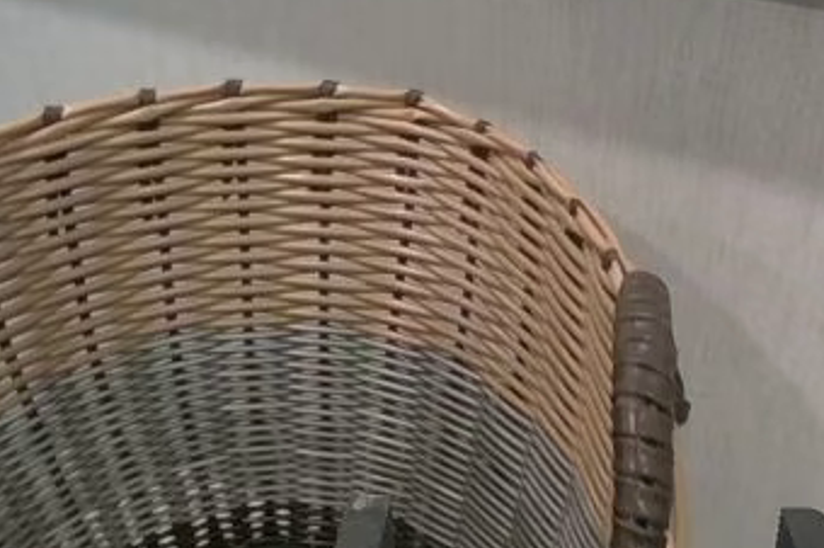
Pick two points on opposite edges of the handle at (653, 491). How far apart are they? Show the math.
True size: about 1.2 cm
Opposite edges: (613, 489), (676, 493)
Size in pixels = sqrt((676 - 613)^2 + (493 - 489)^2) = 63 px
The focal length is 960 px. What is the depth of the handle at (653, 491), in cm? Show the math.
Distance = focal length * true size / size in pixels = 960 * 1.2 / 63 = 18.3 cm
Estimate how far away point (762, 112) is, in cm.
46.5
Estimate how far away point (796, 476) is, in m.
0.570
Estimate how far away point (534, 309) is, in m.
0.423
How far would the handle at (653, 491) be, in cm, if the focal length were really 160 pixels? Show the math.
Distance = focal length * true size / size in pixels = 160 * 1.2 / 63 = 3.0 cm
